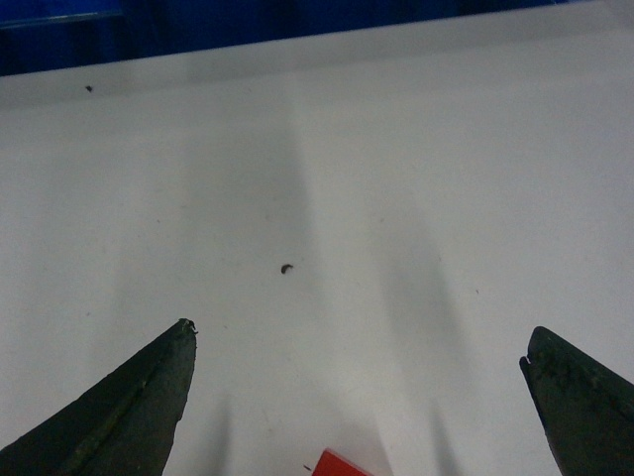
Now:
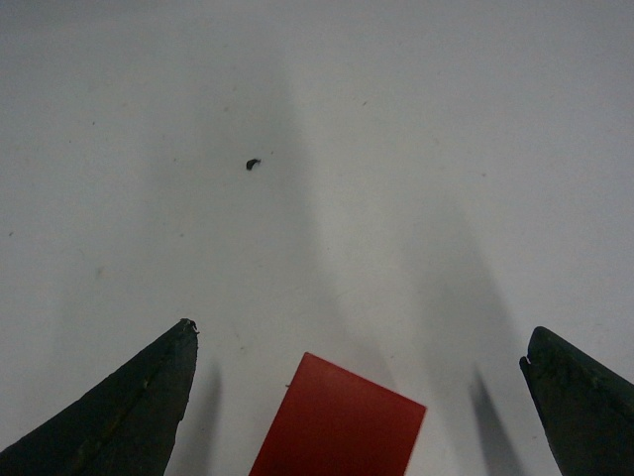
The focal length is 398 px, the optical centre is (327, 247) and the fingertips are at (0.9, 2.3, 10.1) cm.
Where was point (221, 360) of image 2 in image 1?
[251, 439]
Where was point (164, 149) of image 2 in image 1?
[215, 249]
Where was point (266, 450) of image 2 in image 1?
out of view
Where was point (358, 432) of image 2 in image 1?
out of view
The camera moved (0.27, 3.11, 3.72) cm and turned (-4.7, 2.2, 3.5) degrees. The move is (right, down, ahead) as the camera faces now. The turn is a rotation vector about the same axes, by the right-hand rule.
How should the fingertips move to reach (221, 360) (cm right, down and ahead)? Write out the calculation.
Same point in image 1: (251, 439)
Lens distortion: small
Without the rotation = (251, 439) rotated by (4.7, -2.2, -3.5) degrees = (249, 406)
Disparity in y = 406 - 360 = 46 px
Pixels from centre = 406 - 247 = 159 px
Depth = (focal length * move down - pixels from centre * move ahead) / disparity = (398 * 3.11 - 159 * 3.72) / 46 = (1237.78 - 591.48) / 46 = 646.3 / 46 = 14.0 cm
Right of the camera = (x - centre x) * depth / focal length = (221 - 327) * 14.0 / 398 = -3.7 cm
Down from the camera = (y - centre y) * depth / focal length = (360 - 247) * 14.0 / 398 = 4.0 cm
From the fingertips = (right, down, depth) - fingertips = (-3.7, 4.0, 14.0) - (0.9, 2.3, 10.1) = (-4.6, 1.7, 3.9) cm
Would closing now pinch that exact spot? no
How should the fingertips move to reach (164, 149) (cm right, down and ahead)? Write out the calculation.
Same point in image 1: (215, 249)
Lens distortion: small
Without the rotation = (215, 249) rotated by (4.7, -2.2, -3.5) degrees = (197, 224)
Disparity in y = 224 - 149 = 75 px
Pixels from centre = 224 - 247 = -23 px
Depth = (focal length * move down - pixels from centre * move ahead) / disparity = (398 * 3.11 - (-23) * 3.72) / 75 = (1237.78 - (-85.56)) / 75 = 1323.34 / 75 = 17.6 cm
Right of the camera = (x - centre x) * depth / focal length = (164 - 327) * 17.6 / 398 = -7.2 cm
Down from the camera = (y - centre y) * depth / focal length = (149 - 247) * 17.6 / 398 = -4.3 cm
From the fingertips = (right, down, depth) - fingertips = (-7.2, -4.3, 17.6) - (0.9, 2.3, 10.1) = (-8.1, -6.6, 7.5) cm
Would closing now pinch that exact spot? no
